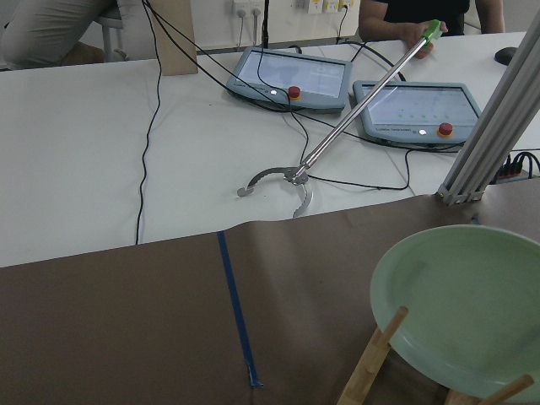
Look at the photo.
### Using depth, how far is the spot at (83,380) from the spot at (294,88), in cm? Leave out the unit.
73.4

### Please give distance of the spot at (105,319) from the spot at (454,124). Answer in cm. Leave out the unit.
83.4

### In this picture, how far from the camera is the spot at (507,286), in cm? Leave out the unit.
35.6

